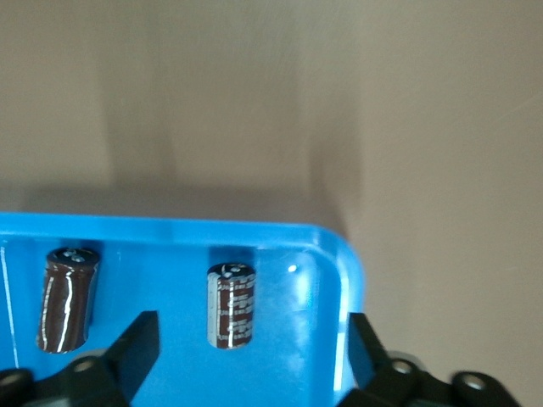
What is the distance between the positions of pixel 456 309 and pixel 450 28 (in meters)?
0.178

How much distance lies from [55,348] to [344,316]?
0.177 meters

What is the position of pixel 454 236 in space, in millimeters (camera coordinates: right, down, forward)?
(117, 19, 212)

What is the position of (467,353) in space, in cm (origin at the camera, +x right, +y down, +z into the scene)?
(13.5, 10.2, 22.7)

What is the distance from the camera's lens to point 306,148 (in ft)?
0.670

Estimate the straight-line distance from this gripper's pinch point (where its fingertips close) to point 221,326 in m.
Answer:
0.049

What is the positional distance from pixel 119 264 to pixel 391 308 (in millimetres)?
186

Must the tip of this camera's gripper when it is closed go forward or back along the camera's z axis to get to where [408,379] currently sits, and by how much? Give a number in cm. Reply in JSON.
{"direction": "back", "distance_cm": 6.5}

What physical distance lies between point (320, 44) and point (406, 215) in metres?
0.118

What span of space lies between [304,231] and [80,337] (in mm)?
159

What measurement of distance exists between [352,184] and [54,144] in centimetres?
19.1

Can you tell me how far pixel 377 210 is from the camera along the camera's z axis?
210 millimetres

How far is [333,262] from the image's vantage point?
0.604ft

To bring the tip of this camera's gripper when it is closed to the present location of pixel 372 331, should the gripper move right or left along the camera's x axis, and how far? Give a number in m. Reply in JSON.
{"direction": "right", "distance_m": 0.050}

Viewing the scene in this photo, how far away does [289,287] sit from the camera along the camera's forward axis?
0.219 meters

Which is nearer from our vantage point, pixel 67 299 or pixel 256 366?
pixel 67 299

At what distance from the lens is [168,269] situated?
0.719ft

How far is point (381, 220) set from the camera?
0.211m

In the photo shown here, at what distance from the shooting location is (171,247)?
0.709 ft

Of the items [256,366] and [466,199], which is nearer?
[466,199]

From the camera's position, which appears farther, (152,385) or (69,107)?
(152,385)

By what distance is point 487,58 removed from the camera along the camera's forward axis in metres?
0.191

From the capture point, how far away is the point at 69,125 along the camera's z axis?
206mm

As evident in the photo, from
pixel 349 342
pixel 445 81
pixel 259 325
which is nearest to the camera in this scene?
pixel 349 342

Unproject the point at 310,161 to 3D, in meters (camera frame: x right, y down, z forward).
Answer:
(0.023, -0.028, 0.206)

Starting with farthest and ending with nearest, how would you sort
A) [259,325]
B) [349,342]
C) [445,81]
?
1. [259,325]
2. [445,81]
3. [349,342]

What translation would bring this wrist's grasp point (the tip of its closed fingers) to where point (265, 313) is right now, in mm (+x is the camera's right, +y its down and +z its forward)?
(4, 10, 59)
